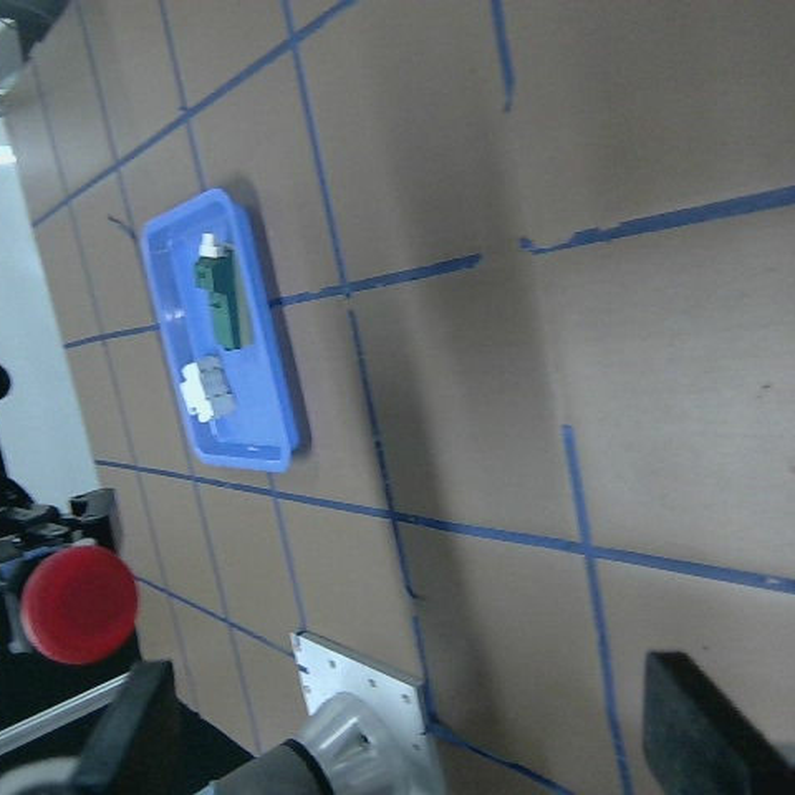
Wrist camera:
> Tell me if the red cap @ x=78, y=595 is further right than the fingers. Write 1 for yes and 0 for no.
0
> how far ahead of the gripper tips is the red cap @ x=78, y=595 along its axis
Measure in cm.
17.4 centimetres.
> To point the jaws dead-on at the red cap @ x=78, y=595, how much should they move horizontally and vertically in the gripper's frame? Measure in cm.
13.2 centimetres left, 4.9 centimetres down.
